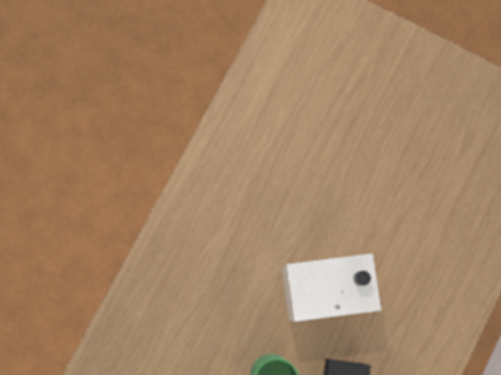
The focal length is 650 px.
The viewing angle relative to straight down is 11 deg.
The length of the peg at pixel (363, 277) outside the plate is 2 centimetres.
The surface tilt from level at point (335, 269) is 0 deg.
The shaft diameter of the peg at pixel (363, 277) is 2 centimetres.
